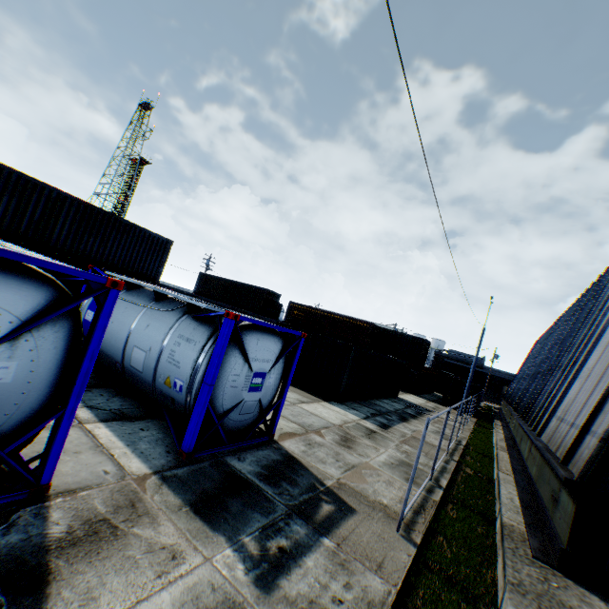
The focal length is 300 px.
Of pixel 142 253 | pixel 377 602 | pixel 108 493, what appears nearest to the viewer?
pixel 377 602

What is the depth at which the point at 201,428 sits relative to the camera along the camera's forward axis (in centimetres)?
650

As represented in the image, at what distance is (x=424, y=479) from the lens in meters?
8.95

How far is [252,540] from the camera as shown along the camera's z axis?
4422 millimetres

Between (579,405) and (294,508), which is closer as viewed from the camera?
(294,508)

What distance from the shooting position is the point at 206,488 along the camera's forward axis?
17.4 ft

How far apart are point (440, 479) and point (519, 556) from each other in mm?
4143

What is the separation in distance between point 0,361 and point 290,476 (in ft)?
17.9

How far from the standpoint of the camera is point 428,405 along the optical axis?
25859 millimetres

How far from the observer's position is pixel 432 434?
15.3 m

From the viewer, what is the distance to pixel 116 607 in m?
3.00

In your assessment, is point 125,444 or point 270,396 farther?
point 270,396

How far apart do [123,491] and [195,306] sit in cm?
409

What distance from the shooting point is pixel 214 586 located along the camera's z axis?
3537mm

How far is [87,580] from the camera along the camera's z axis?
3158 mm

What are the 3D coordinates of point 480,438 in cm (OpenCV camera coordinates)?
(1059, 806, 1836)

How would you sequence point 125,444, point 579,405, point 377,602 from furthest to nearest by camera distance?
point 579,405
point 125,444
point 377,602

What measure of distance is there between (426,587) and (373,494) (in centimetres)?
228

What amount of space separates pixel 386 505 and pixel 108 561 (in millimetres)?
5373

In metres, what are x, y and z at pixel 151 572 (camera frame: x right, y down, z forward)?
(-1.74, 3.05, 3.47)

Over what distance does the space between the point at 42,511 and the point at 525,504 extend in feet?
33.3

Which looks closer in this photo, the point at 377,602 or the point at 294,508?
the point at 377,602

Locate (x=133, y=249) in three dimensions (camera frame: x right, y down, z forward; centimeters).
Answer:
(-1022, -327, 1822)
